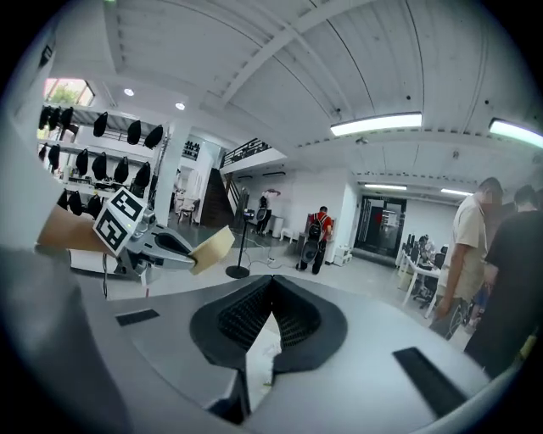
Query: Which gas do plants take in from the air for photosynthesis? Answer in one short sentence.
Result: Plants take in carbon dioxide.
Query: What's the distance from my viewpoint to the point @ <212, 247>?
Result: 0.24 m
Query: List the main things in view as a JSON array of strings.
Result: ["people", "ceiling lights", "black-and-white square marker", "gripper", "racks of dark items", "staircase", "white table", "dark-framed door", "black stand"]
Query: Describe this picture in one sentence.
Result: A wide fisheye view from a gripper shows a large white-ceilinged indoor workspace with several people standing around, racks of dark items on the left and a black-and-white marker on a device nearby.
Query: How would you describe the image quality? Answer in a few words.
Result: Fisheye-distorted, slightly soft, dark corners
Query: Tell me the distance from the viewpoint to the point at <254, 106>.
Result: 1.90 m
